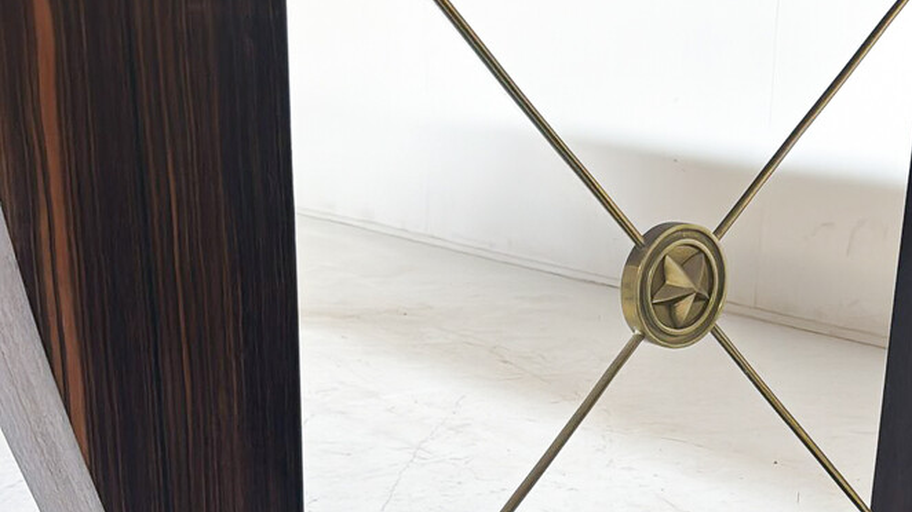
**I'm curious how wide the brass rosette medallion at pixel <675, 285> is. Round it. Reply in plain English.**
I'd put it at 0.1 m.

**How far does the brass rosette medallion at pixel <675, 285> lie from the point of view of this shot? Round it. Reply in plain English.**
I'd say 1.5 m.

